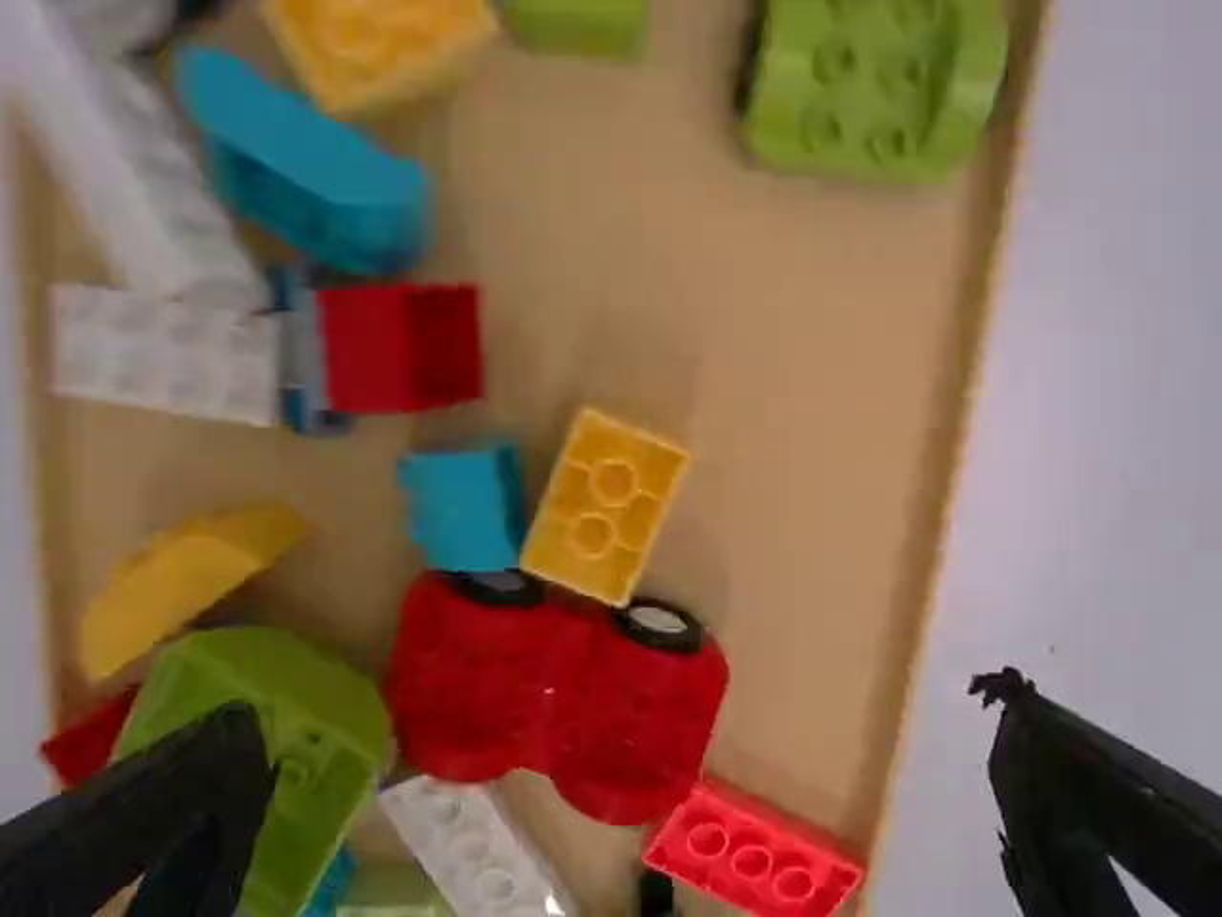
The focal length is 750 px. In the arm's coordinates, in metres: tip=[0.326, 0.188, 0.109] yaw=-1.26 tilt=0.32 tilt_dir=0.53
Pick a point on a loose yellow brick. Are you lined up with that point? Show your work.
Loose yellow brick: pixel (606, 509)
Where the gripper would land: (658, 535)
Offset right in the image ≈ -0.014 m
Offset up in the image ≈ 0.008 m
Image right, in the arm's axes = (cos(yaw), sin(yaw)) = (cos(-1.26), sin(-1.26)) = (0.306, -0.952)
Image up, in the arm's axes = (-sin(yaw), cos(yaw)) = (0.952, 0.306)
Move = offset right × image right + offset up × image up = -0.014 × (0.306, -0.952) + 0.008 × (0.952, 0.306) = (0.003, 0.016) m
Goal = tip + move = (0.326, 0.188) + (0.003, 0.016) = (0.329, 0.204) m
Length of the move = √(0.003² + 0.016²) = 0.016 m
Lined up (within 0.02 m)? 0.016 < 0.02, so yes
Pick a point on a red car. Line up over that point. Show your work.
Red car: pixel (558, 700)
Where the gripper would land: (658, 535)
Offset right in the image ≈ -0.029 m
Offset up in the image ≈ -0.048 m
Image right, in the arm's axes = (cos(yaw), sin(yaw)) = (cos(-1.26), sin(-1.26)) = (0.306, -0.952)
Image up, in the arm's axes = (-sin(yaw), cos(yaw)) = (0.952, 0.306)
Move = offset right × image right + offset up × image up = -0.029 × (0.306, -0.952) + (-0.048) × (0.952, 0.306) = (-0.055, 0.013) m
Goal = tip + move = (0.326, 0.188) + (-0.055, 0.013) = (0.271, 0.201) m
Length of the move = √((-0.055)² + 0.013²) = 0.057 m
Lined up before the move (within 0.02 m)? 0.057 ≥ 0.02, so no
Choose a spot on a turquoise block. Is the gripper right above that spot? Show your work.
Turquoise block: pixel (464, 509)
Where the gripper would land: (658, 535)
Offset right in the image ≈ -0.052 m
Offset up in the image ≈ 0.008 m
Image right, in the arm's axes = (cos(yaw), sin(yaw)) = (cos(-1.26), sin(-1.26)) = (0.306, -0.952)
Image up, in the arm's axes = (-sin(yaw), cos(yaw)) = (0.952, 0.306)
Move = offset right × image right + offset up × image up = -0.052 × (0.306, -0.952) + 0.008 × (0.952, 0.306) = (-0.008, 0.052) m
Goal = tip + move = (0.326, 0.188) + (-0.008, 0.052) = (0.318, 0.240) m
Length of the move = √((-0.008)² + 0.052²) = 0.053 m
Lined up (within 0.02 m)? 0.053 ≥ 0.02, so no
